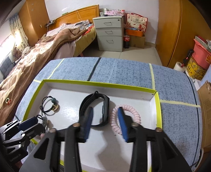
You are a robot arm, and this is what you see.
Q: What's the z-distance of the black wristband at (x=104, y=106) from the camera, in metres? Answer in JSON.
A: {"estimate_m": 0.133}
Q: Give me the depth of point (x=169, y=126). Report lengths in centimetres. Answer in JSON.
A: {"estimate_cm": 10.7}
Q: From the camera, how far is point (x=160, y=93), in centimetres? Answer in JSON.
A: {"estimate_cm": 14.9}
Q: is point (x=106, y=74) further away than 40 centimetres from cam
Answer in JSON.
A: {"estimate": false}
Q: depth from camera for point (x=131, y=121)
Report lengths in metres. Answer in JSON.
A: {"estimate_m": 0.084}
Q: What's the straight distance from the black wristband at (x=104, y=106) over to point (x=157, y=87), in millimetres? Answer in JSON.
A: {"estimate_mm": 130}
